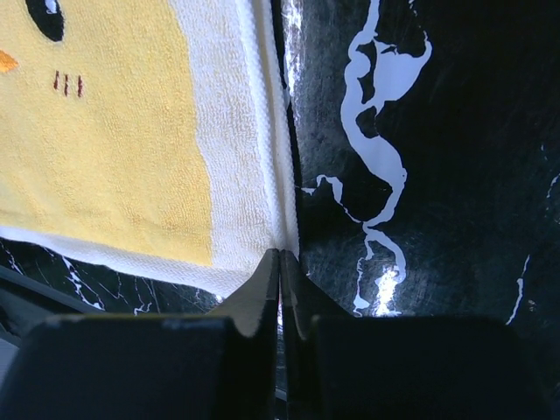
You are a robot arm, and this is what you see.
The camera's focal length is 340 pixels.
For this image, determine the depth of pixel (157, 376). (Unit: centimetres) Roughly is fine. Looks like 3 centimetres.
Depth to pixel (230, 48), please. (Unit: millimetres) It's 112 millimetres away.
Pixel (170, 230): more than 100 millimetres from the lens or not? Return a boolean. True
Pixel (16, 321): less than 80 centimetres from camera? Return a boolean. True
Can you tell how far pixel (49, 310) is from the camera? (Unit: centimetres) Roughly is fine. It's roughly 32 centimetres from the lens.
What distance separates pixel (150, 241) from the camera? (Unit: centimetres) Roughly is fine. Somewhere near 18 centimetres.
